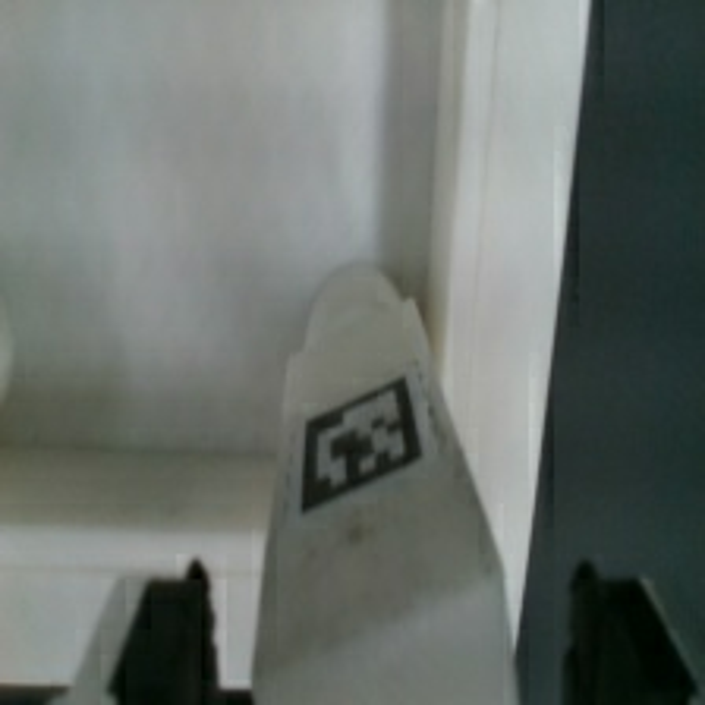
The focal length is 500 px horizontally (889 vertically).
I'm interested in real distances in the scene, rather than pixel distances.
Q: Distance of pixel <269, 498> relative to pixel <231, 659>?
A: About 0.027 meters, straight-line.
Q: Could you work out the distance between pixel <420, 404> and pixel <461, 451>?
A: About 0.013 meters.
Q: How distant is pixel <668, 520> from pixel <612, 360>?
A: About 0.043 meters, straight-line.
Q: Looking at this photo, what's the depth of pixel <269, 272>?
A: Estimated at 0.147 meters.
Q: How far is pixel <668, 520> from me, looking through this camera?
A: I'd estimate 0.174 meters.
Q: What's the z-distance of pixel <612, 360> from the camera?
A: Roughly 0.161 meters.
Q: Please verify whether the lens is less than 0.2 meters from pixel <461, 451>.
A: Yes.
